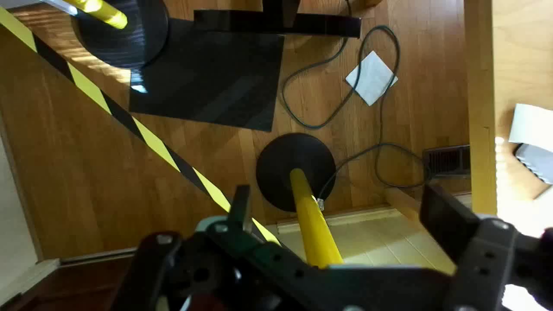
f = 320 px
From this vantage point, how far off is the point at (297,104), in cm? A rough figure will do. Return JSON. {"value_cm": 142}
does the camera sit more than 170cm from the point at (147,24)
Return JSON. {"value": false}
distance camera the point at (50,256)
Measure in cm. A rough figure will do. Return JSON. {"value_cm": 150}
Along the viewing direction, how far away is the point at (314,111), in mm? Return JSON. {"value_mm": 1426}
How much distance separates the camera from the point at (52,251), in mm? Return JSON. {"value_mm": 1498}
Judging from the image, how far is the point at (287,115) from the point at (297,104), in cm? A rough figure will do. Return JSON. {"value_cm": 7}
